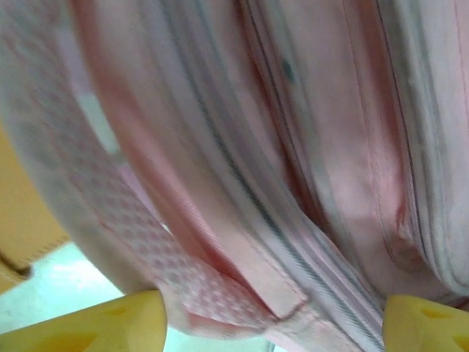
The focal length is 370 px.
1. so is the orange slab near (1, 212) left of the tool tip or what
yes
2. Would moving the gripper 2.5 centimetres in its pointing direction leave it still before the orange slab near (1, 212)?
yes
